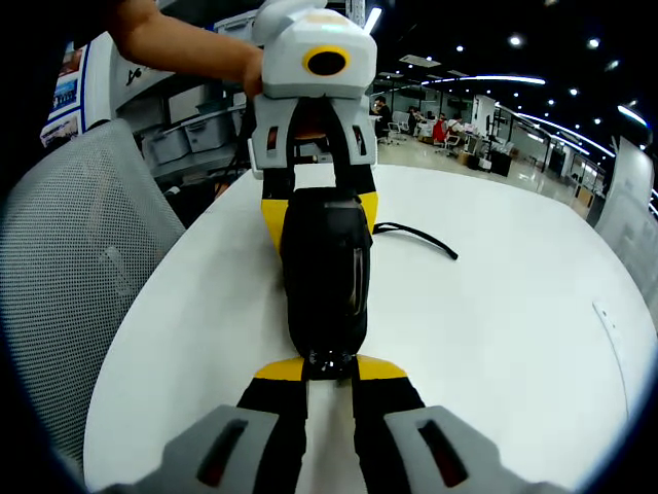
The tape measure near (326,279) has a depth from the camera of 0.103 metres.
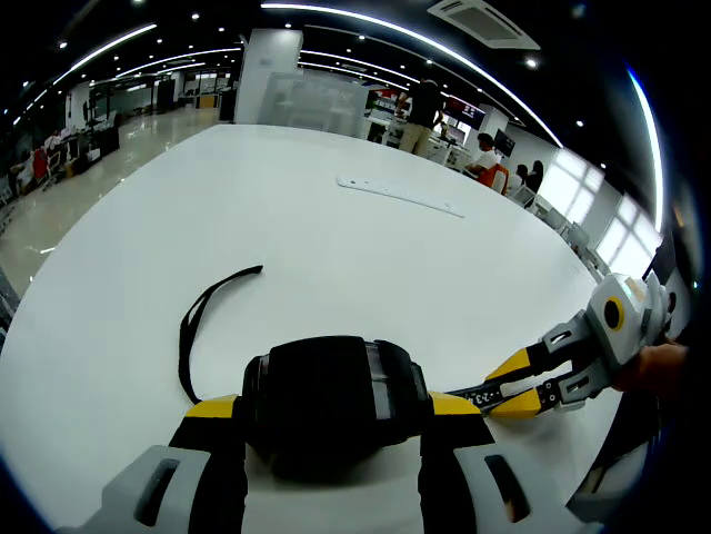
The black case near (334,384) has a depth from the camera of 0.071 metres.
